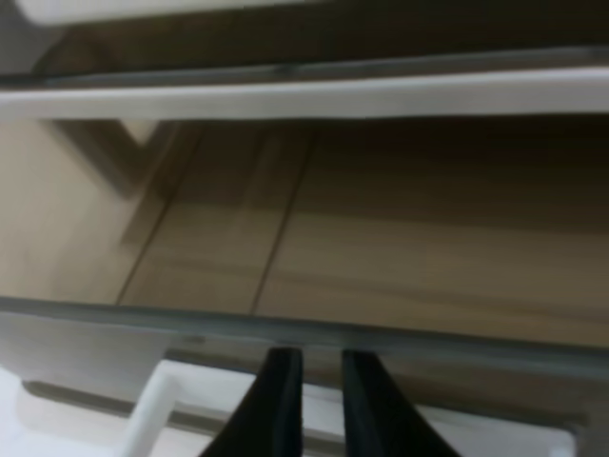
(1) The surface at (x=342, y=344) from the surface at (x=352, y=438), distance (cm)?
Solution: 1.9 cm.
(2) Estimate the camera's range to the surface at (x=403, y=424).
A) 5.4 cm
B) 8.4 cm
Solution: B
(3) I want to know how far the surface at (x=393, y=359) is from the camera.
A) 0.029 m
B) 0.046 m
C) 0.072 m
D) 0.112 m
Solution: D
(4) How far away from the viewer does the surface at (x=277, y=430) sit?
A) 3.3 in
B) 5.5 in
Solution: A
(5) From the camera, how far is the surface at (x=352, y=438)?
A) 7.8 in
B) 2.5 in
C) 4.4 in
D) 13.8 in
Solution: C
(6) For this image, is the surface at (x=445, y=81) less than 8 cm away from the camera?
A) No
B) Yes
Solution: A
